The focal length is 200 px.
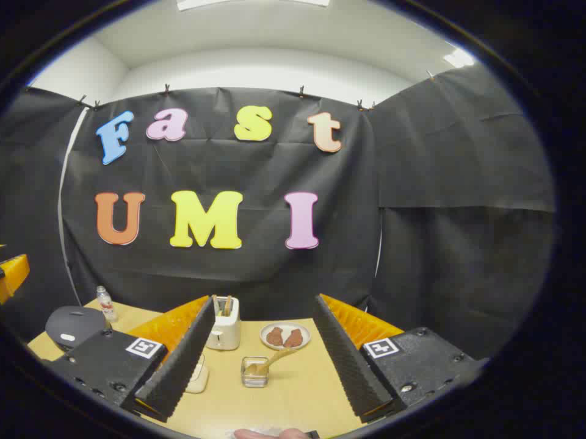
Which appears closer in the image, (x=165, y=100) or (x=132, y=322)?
(x=132, y=322)

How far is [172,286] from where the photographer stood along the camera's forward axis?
2.590ft

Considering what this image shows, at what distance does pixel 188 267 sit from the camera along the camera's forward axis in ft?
2.708

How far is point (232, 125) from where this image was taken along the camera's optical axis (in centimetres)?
91.8

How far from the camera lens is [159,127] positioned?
79.6cm

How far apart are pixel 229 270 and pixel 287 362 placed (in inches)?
21.84

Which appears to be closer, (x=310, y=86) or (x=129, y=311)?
(x=129, y=311)

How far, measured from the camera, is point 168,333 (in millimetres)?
74

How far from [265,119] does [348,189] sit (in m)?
0.637

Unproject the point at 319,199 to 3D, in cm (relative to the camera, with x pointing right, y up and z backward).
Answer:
(13.6, 11.3, -98.8)

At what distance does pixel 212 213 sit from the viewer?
0.884m

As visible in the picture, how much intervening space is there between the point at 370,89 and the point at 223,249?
5.561ft

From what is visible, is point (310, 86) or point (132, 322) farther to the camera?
point (310, 86)

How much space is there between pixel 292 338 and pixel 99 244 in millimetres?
1092

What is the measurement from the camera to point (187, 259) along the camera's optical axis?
830 millimetres

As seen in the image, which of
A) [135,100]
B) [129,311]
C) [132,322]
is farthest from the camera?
[135,100]

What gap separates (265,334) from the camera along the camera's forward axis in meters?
0.652

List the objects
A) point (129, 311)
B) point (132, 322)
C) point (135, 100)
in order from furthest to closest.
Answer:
point (135, 100) → point (129, 311) → point (132, 322)

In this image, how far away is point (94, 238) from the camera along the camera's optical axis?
2.085 feet

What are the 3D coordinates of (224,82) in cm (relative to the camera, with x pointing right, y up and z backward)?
(-39.2, 102.3, -91.8)

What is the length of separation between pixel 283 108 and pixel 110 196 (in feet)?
3.693

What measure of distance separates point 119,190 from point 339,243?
3.961ft

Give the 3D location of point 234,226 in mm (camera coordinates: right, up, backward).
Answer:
(-276, -38, -907)
